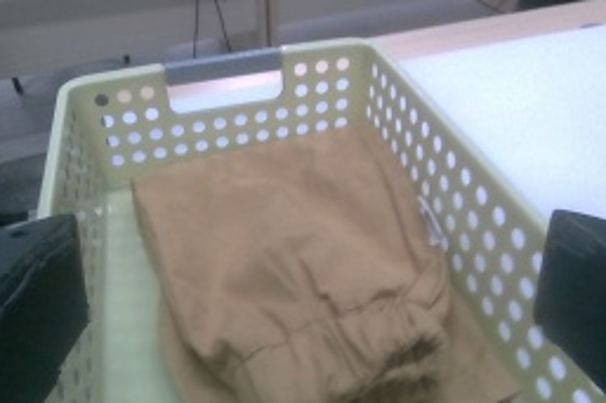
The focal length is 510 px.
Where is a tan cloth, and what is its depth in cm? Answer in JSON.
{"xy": [333, 366], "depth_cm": 20.6}
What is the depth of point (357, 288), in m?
0.240
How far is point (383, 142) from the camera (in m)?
0.337
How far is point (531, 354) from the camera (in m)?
0.221
